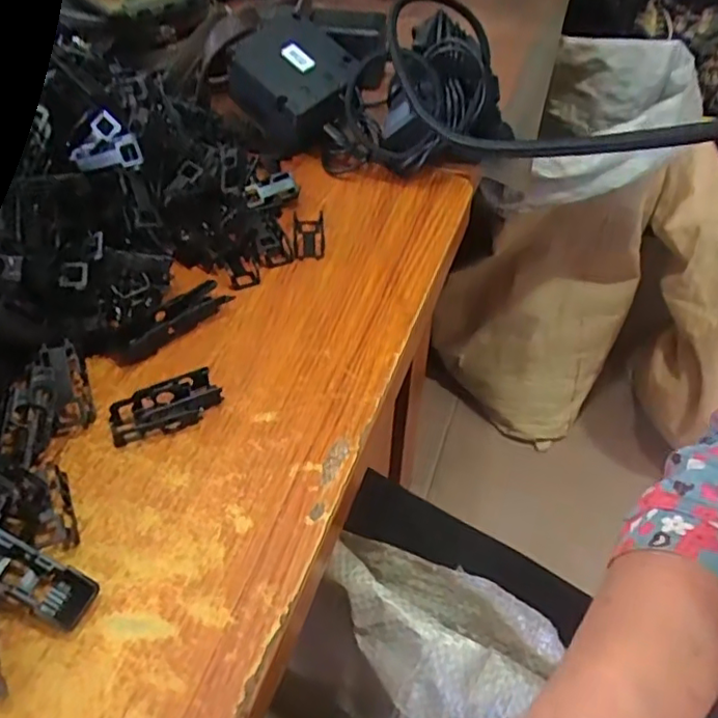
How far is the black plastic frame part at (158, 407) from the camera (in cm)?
29.8
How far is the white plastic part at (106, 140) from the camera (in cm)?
35.4
